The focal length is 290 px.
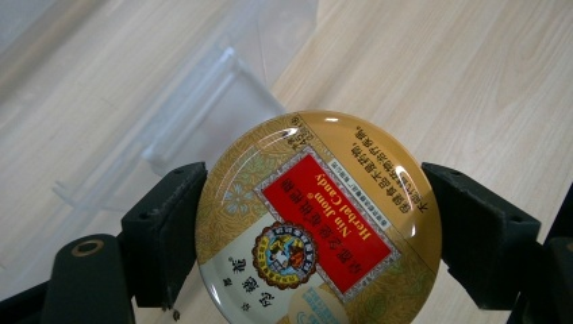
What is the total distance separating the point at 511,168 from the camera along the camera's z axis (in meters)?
0.22

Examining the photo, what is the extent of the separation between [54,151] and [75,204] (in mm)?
47

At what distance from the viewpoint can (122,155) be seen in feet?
0.74

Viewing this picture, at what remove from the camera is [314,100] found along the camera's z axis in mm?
234

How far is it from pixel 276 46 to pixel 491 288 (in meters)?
0.23

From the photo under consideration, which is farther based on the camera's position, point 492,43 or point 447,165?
point 492,43

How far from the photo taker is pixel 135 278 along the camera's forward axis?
0.224ft

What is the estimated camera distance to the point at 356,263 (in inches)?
2.96

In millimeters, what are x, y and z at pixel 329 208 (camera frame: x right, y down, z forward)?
(11, 12, 77)

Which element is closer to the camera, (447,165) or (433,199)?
(433,199)

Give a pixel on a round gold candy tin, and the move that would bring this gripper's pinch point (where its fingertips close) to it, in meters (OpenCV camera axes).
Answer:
[318,223], offset (-0.001, 0.009, -0.037)

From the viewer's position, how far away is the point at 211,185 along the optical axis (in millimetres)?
80

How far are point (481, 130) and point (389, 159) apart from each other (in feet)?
0.63

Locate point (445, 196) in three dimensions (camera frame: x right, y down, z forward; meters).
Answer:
(0.046, 0.010, 0.085)

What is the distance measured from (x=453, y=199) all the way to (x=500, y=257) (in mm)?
19

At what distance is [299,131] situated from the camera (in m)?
0.08

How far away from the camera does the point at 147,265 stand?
0.07m

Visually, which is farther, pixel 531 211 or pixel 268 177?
pixel 531 211
